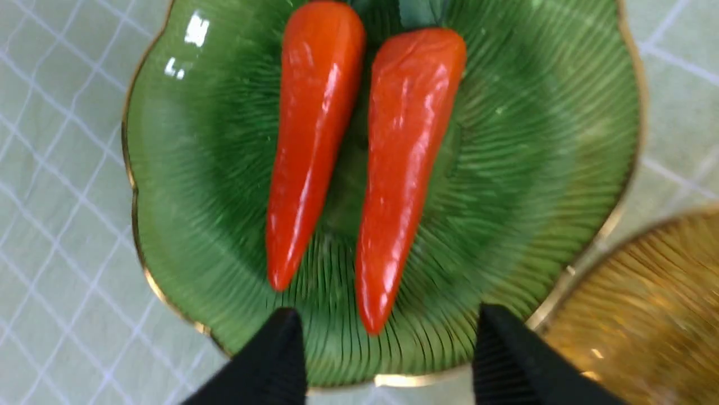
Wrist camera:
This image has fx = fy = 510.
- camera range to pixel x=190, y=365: 0.32 meters
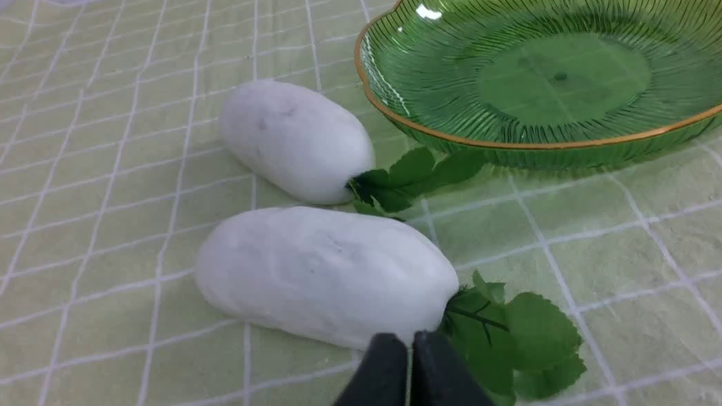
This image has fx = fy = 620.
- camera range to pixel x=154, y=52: 0.56 meters
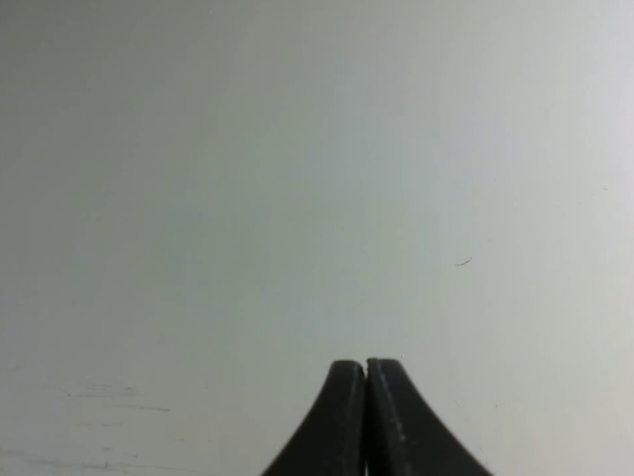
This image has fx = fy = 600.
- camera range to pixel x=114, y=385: 0.76 meters
